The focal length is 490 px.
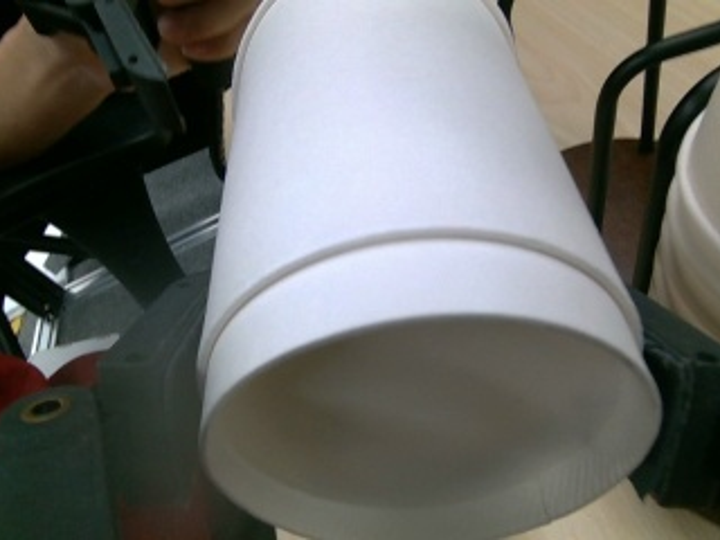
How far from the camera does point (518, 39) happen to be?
1.282 feet

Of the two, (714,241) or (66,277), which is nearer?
(714,241)

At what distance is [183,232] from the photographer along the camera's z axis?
1.432 metres

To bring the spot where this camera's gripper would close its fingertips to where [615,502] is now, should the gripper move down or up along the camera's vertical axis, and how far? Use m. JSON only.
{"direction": "down", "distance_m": 0.083}

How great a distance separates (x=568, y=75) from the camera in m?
0.344

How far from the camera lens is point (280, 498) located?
2.98 inches

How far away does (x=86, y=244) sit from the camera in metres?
0.457

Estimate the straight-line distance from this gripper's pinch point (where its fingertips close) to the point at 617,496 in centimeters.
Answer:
14.5

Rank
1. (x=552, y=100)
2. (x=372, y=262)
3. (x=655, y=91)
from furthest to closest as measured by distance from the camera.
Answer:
(x=552, y=100), (x=655, y=91), (x=372, y=262)

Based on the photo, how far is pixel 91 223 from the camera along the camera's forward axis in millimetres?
436

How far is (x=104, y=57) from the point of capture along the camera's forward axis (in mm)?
149

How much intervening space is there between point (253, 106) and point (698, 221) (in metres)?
0.101

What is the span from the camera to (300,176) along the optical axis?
60 millimetres

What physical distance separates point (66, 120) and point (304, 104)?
37.4 cm

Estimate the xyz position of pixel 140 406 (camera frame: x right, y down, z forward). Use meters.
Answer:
(-0.028, 0.017, 0.062)

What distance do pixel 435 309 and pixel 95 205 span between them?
446mm

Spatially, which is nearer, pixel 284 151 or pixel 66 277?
pixel 284 151

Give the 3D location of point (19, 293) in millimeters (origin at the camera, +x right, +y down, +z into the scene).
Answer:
(-928, 64, 1304)

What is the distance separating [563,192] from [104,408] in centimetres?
6.6

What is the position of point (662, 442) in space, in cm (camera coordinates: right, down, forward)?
(4.2, 2.4, 6.9)

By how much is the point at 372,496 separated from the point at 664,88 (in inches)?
13.01

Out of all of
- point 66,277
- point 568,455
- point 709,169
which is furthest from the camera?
point 66,277

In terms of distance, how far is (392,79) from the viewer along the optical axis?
0.066 m

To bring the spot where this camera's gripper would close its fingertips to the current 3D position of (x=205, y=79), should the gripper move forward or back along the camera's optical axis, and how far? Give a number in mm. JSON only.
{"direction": "forward", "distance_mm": 144}

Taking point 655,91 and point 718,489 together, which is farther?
point 655,91

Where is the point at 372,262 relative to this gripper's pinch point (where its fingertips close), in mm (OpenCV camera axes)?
(-5, -7, -62)
